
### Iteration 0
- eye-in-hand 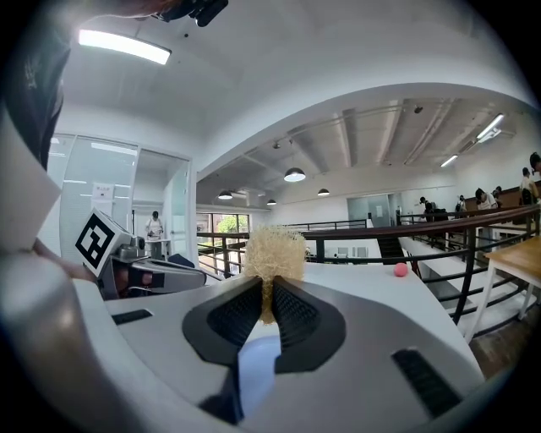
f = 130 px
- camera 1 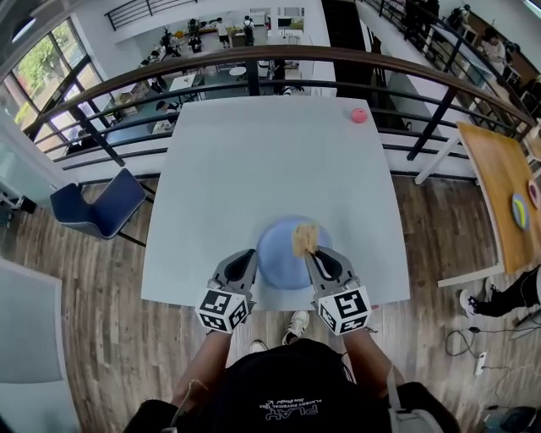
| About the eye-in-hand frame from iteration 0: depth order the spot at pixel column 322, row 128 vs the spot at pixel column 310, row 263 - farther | The spot at pixel column 322, row 128. |

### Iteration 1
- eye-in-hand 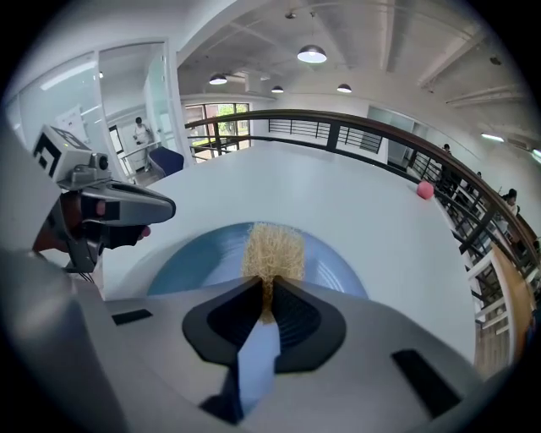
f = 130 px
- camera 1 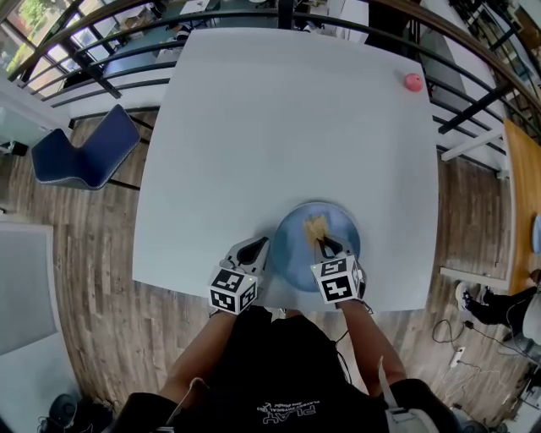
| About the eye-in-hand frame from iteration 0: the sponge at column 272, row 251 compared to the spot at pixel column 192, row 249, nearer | The sponge at column 272, row 251. |
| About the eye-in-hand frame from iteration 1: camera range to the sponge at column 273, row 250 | 0.113 metres. |

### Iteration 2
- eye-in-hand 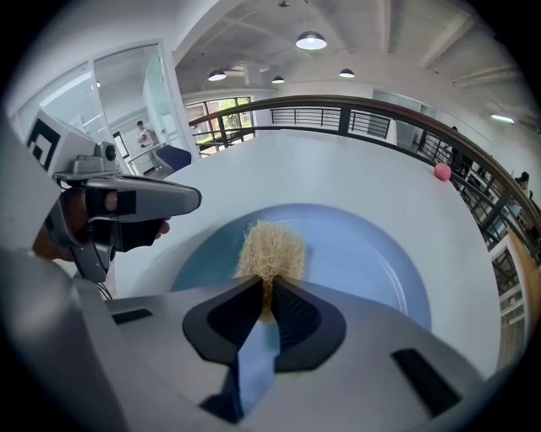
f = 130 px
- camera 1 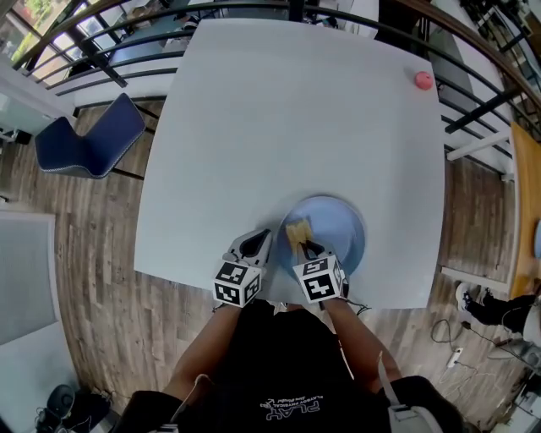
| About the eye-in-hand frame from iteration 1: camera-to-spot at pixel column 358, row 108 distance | 3.807 metres. |
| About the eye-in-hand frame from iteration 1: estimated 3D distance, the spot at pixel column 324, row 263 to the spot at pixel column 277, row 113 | 1.042 metres. |
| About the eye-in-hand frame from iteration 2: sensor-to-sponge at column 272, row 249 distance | 0.112 metres. |
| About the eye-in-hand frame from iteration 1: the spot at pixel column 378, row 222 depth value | 0.254 metres. |
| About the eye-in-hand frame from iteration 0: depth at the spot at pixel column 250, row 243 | 0.121 metres. |
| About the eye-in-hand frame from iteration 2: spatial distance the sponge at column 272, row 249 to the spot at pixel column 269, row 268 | 0.017 metres. |
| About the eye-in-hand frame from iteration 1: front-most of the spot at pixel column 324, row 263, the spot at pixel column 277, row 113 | The spot at pixel column 324, row 263. |
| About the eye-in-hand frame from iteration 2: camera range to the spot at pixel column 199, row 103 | 3.721 metres. |
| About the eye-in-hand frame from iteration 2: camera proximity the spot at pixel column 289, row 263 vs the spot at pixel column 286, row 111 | The spot at pixel column 289, row 263. |
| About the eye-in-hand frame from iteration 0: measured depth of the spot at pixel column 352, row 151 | 4.255 metres. |
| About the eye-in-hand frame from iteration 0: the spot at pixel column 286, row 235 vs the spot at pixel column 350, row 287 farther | The spot at pixel column 350, row 287. |
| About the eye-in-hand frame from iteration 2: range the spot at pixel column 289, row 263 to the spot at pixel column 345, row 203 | 0.181 metres. |
